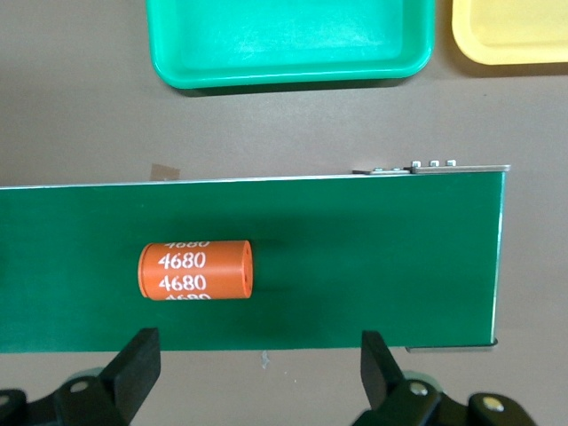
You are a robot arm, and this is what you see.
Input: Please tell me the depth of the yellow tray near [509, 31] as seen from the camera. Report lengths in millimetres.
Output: 315mm
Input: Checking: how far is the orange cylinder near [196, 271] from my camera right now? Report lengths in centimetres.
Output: 23.8cm
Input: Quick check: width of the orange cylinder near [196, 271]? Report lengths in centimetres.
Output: 4.0cm
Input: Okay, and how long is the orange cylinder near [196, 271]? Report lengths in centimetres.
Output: 8.1cm
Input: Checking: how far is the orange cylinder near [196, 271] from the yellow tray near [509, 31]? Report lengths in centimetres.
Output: 35.0cm
